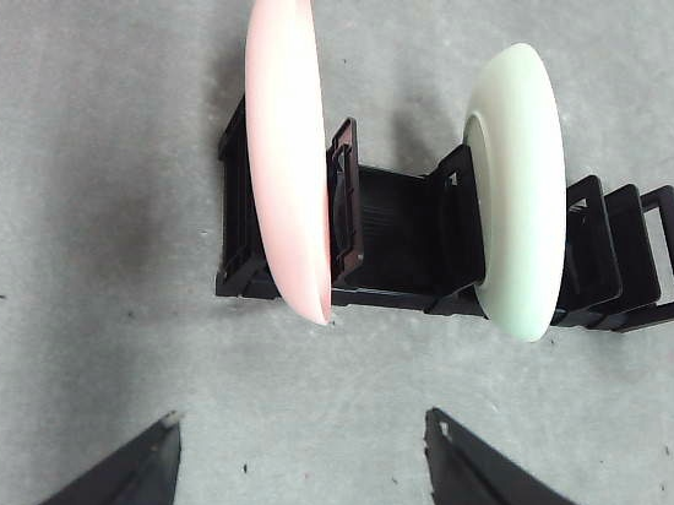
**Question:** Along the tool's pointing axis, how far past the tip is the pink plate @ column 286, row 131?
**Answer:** 14.5 cm ahead.

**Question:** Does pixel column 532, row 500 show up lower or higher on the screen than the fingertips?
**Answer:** In the image, pixel column 532, row 500 appears lower than the fingertips.

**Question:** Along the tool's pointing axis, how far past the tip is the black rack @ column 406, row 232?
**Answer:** 33.7 cm ahead.

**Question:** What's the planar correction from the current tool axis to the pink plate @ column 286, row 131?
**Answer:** Move the gripper 0.9 cm to the left and 5.3 cm up.

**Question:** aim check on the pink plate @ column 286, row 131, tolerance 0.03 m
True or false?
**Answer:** False

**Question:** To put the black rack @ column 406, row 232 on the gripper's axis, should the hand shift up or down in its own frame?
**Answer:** Go down.

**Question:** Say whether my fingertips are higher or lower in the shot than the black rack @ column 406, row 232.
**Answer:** In the shot, the fingertips appear lower than the black rack @ column 406, row 232.

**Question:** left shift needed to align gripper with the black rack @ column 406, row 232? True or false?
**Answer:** False

